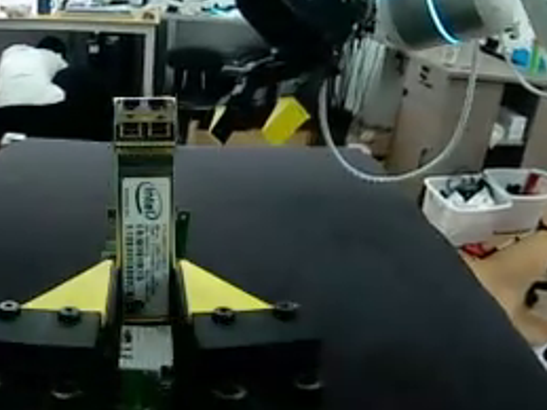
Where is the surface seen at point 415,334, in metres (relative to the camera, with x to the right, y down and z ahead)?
(0.163, 0.148, 0.467)

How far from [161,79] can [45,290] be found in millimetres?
2247

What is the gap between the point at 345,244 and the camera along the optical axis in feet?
1.977

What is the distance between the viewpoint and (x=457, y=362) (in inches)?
17.14

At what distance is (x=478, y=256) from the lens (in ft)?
6.447

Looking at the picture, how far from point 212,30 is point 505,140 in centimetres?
190.5

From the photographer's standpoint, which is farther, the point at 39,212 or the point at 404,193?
the point at 404,193

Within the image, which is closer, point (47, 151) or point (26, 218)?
point (26, 218)

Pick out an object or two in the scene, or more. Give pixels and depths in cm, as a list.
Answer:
- optical module (144, 203): 11.0 cm

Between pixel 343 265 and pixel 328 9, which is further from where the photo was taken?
pixel 343 265

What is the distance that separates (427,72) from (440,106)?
18.7 cm

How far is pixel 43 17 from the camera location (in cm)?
201.1

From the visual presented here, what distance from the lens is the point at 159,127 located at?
10.8cm

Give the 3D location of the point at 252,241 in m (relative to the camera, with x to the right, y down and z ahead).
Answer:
(-0.026, 0.048, 0.577)

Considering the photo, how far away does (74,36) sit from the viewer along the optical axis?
244.5 cm

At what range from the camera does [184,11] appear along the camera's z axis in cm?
243.1

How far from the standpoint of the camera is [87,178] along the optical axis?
63.9 centimetres

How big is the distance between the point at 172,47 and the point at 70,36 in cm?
68.5
